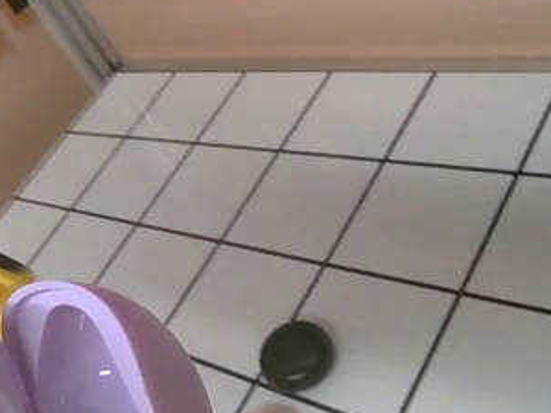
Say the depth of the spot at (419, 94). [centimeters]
approx. 61 cm

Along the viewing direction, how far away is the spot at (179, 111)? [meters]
approx. 0.74 m

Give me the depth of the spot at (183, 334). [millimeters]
approx. 532 mm

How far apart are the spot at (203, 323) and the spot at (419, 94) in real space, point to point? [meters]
approx. 0.25 m

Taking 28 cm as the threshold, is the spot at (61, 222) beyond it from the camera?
yes

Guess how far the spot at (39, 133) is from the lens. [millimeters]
approx. 858 mm

